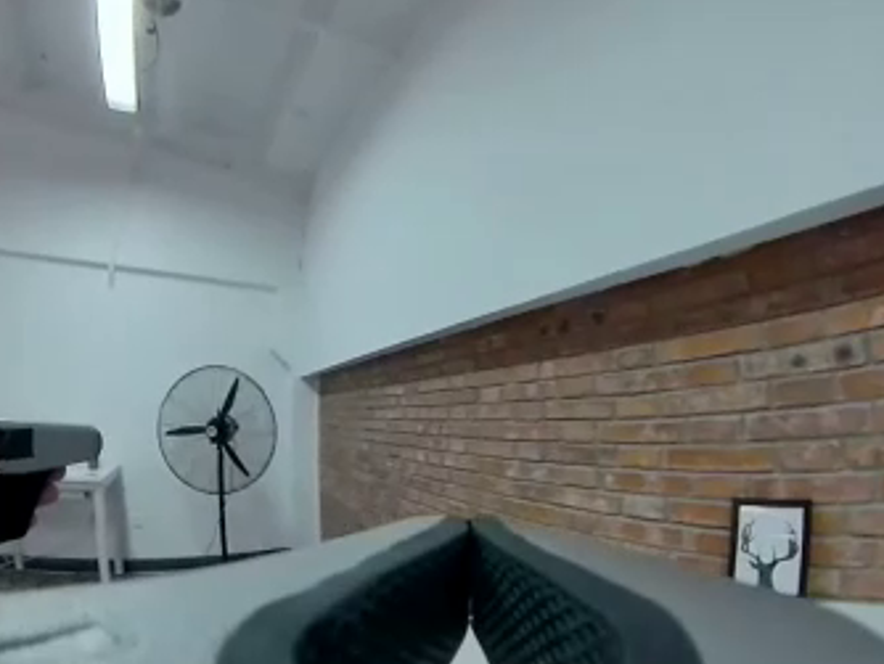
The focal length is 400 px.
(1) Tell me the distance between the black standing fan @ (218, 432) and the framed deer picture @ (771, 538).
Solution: About 262.7 centimetres
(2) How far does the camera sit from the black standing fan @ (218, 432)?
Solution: About 213.5 centimetres
